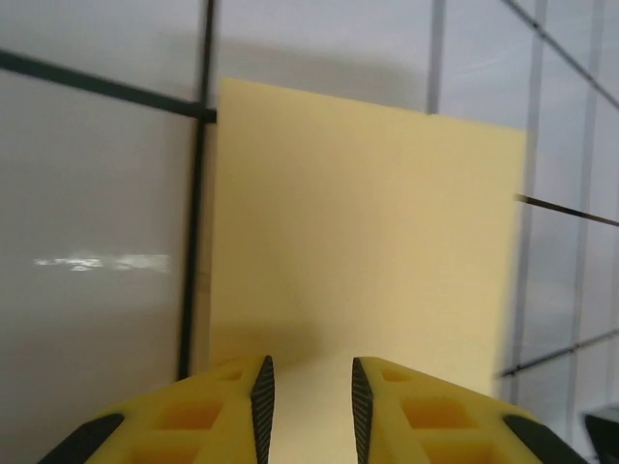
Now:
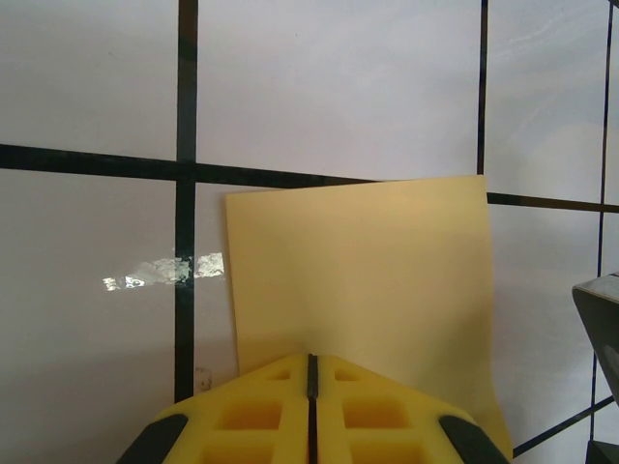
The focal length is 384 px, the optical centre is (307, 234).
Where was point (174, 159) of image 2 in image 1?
[190, 97]
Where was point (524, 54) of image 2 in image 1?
[468, 63]
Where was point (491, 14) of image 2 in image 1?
[443, 27]
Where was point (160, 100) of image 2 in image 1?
[185, 53]
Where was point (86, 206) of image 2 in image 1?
[125, 126]
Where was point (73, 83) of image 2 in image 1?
[122, 29]
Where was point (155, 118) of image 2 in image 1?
[181, 66]
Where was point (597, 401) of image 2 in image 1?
[519, 364]
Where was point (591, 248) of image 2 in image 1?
[518, 233]
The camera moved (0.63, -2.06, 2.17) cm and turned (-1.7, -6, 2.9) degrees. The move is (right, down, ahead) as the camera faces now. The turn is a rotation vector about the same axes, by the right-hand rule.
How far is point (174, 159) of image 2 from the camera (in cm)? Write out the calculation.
In image 1: (190, 97)
Lens distortion: small
Corrected for the turn = (190, 97) rotated by (1.7, 6, -2.9) degrees = (225, 93)
Disparity in y = 93 - 159 = -66 px
Pixels from centre = 93 - 234 = -141 px
Depth = (focal length · move down - pixels from centre · move ahead) / disparity = (384 · (-2.06) - (-141) · 2.17) / (-66) = (-791.04 - (-305.97)) / (-66) = -485.07 / (-66) = 7.3 cm
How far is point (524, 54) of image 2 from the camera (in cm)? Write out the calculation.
In image 1: (468, 63)
Lens distortion: small
Corrected for the turn = (468, 63) rotated by (1.7, 6, -2.9) degrees = (510, 30)
Disparity in y = 30 - 54 = -24 px
Pixels from centre = 30 - 234 = -204 px
Depth = (focal length · move down - pixels from centre · move ahead) / disparity = (384 · (-2.06) - (-204) · 2.17) / (-24) = (-791.04 - (-442.68)) / (-24) = -348.36 / (-24) = 14.5 cm
